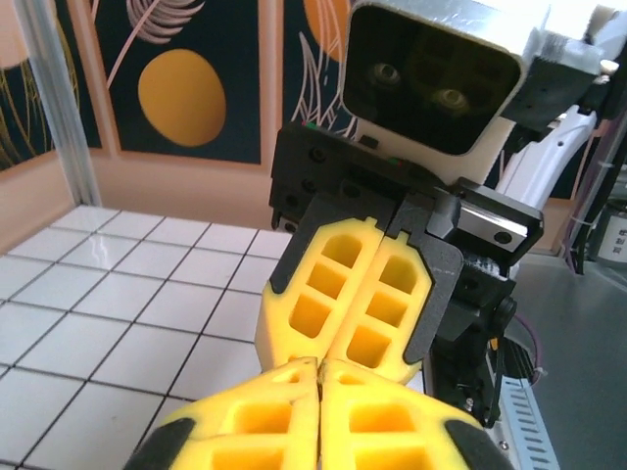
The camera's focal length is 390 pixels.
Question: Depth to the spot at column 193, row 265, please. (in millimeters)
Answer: 663 millimeters

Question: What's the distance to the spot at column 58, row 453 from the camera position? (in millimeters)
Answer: 384 millimeters

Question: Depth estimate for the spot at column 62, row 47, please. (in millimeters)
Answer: 730 millimeters

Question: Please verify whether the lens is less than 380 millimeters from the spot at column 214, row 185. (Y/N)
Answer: N

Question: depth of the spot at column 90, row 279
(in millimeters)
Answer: 617 millimeters

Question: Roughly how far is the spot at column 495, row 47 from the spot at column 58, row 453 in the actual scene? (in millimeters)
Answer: 493 millimeters

